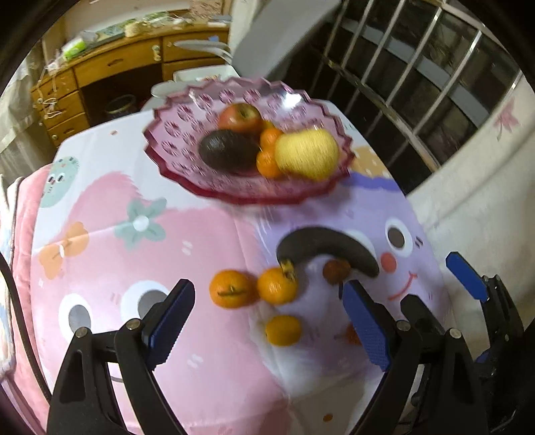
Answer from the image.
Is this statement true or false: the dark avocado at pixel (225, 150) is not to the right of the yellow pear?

true

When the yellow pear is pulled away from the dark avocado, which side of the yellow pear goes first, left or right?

right

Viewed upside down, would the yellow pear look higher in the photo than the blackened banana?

no

